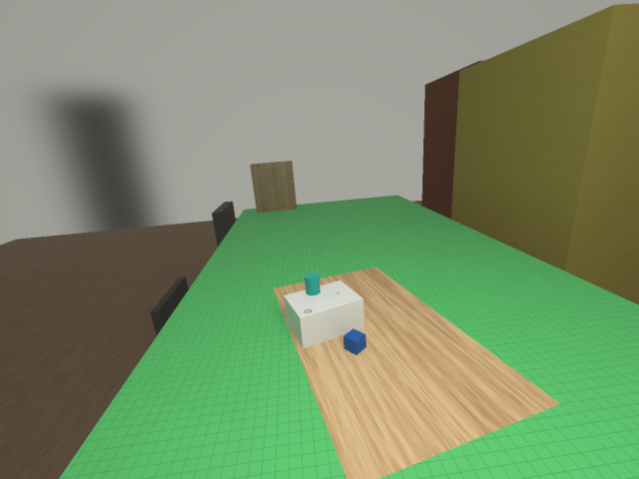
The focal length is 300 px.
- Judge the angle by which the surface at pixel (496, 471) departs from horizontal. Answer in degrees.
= 0
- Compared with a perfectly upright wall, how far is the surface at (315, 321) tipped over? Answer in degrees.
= 0
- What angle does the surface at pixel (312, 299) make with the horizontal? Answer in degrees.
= 2
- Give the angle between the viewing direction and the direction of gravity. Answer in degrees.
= 72
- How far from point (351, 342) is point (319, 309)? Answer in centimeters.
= 9.0
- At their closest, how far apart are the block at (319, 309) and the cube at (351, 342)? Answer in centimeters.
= 3.0
